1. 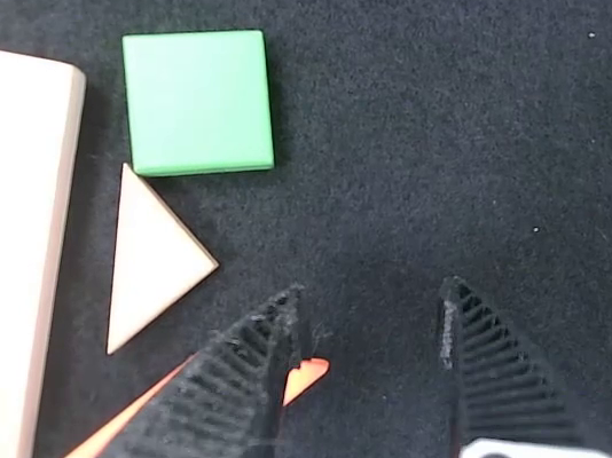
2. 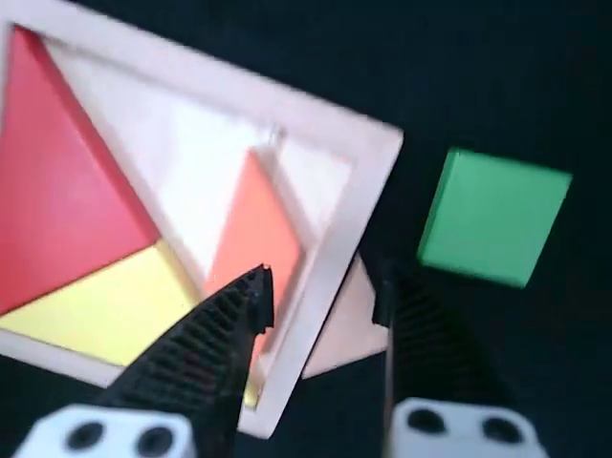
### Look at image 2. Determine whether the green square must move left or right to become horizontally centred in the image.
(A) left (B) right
A

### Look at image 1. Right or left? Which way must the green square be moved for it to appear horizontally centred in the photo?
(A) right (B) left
A

